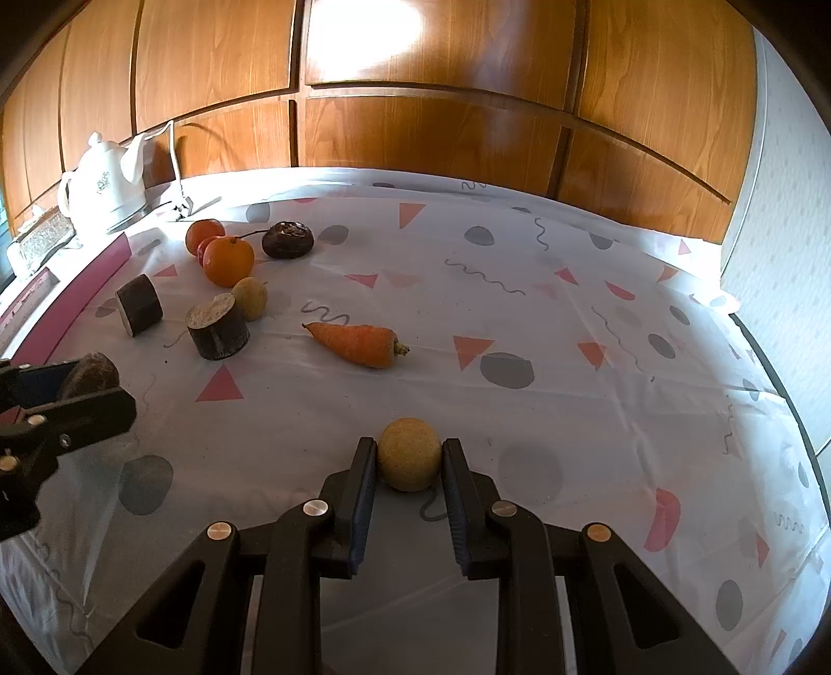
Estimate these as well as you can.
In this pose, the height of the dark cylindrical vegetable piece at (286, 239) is 0.022 m.
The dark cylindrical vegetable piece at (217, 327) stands 0.024 m high.
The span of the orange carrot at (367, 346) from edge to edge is 0.019 m.
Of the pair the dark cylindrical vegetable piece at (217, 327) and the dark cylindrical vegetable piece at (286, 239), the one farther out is the dark cylindrical vegetable piece at (286, 239).
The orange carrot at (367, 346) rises 0.015 m from the table.
